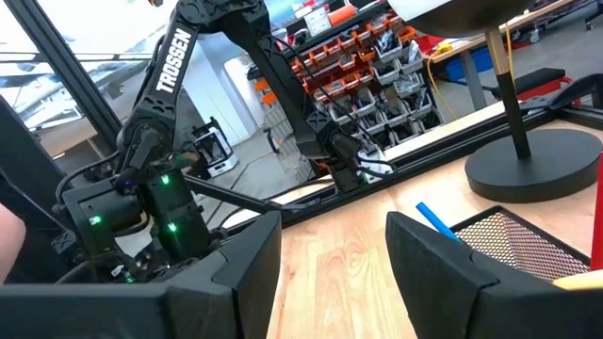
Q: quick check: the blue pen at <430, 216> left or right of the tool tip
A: I'd say right.
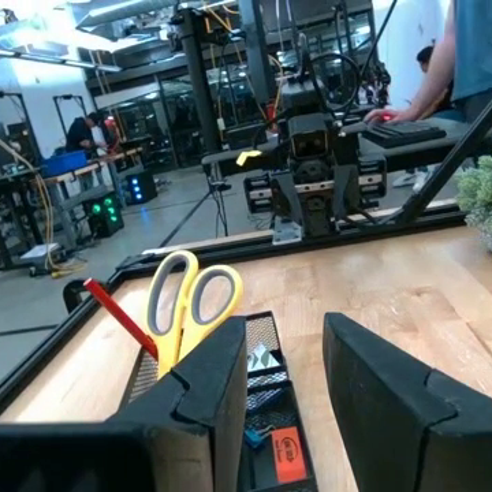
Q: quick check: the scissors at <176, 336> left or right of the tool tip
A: I'd say left.
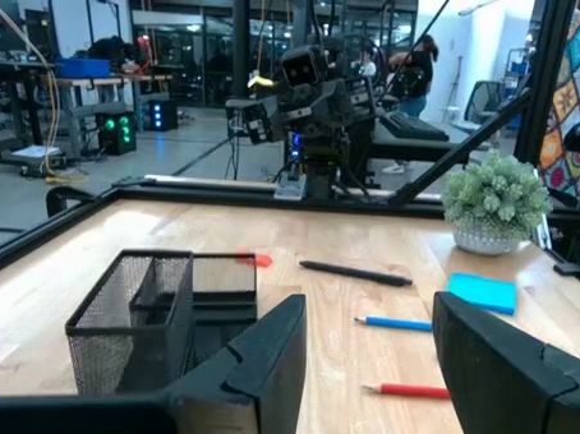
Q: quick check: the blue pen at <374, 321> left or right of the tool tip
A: I'd say right.
